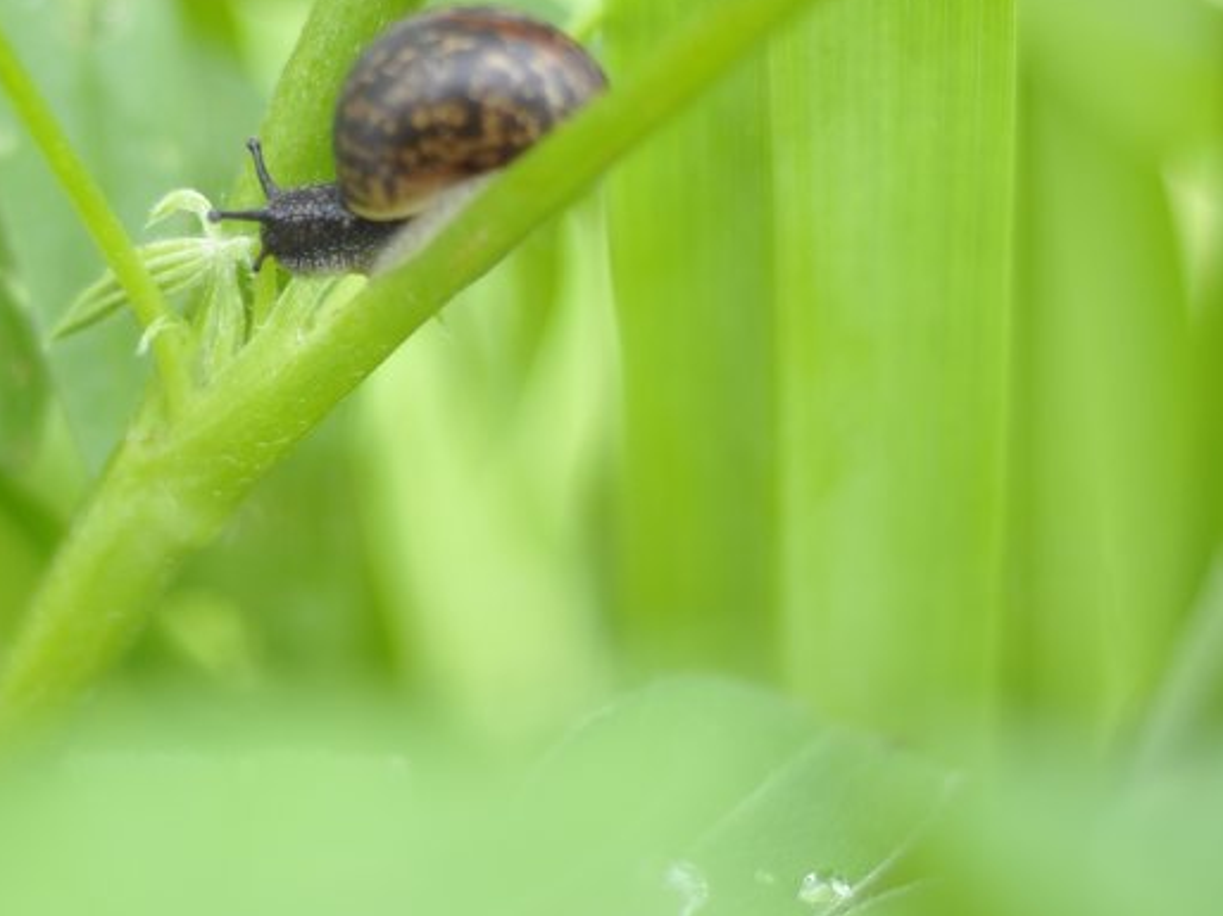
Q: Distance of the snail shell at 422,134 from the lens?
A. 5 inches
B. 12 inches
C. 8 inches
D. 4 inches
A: C. 8 inches
